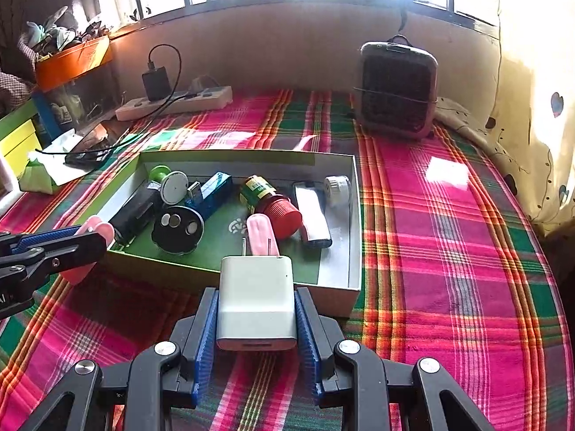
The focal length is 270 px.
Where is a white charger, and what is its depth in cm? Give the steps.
Position in the image: (257, 301)
Opposite edges: (218, 303), (294, 303)
Size in pixels = 294 − 218 = 76 px
Actual size ≈ 3.2 cm
Depth = focal length × actual size / size in pixels = 270 × 3.2 / 76 = 11.4 cm
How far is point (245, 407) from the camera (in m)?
0.135
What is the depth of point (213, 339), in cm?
9.7
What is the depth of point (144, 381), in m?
0.062
